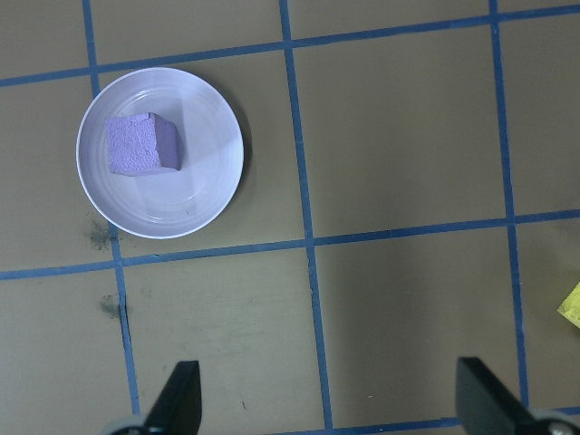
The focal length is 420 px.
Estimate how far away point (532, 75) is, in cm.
49.0
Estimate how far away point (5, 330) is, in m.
0.534
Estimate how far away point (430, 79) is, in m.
0.496
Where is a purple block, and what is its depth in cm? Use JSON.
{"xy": [141, 140], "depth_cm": 44.8}
